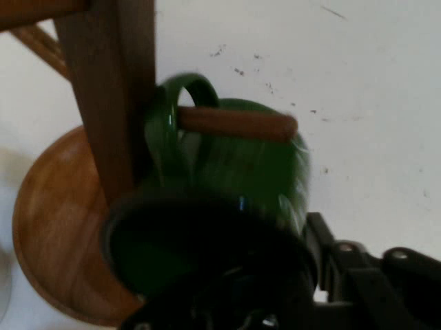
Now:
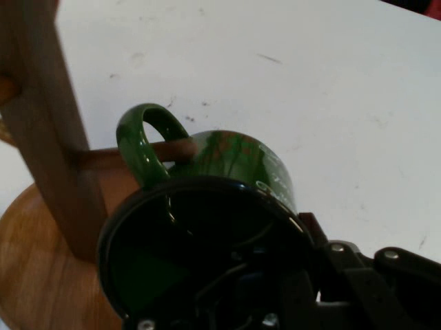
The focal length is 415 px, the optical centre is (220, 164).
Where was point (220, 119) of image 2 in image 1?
[273, 75]
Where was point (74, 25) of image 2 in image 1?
out of view
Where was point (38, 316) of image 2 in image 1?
[60, 271]
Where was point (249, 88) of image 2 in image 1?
[309, 44]
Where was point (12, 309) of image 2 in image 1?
[31, 260]
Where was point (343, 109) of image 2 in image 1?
[413, 81]
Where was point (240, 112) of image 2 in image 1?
[296, 70]
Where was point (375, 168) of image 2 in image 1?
out of view
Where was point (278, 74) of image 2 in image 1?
[343, 32]
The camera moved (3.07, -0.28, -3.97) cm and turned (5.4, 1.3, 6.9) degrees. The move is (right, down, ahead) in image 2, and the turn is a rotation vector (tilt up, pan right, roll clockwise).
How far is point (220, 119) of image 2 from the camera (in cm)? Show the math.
Same point in image 1: (273, 75)
Lens distortion: small
Without the rotation = (273, 75) rotated by (-5.4, -1.3, -6.9) degrees = (254, 110)
Parallax in x = 254 − 220 = 34 px
Pixels from centre = 254 − 220 = 34 px
Depth = (focal length × move right − pixels from centre × move ahead) / parallax = (415 × 3.07 − 34 × (-3.97)) / 34 = (1274.05 − (-134.98)) / 34 = 1409.03 / 34 = 41.4 cm
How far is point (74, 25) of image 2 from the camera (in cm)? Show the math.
Same point in image 1: out of view, so can't triangulate
Depth ≈ 46.6 cm
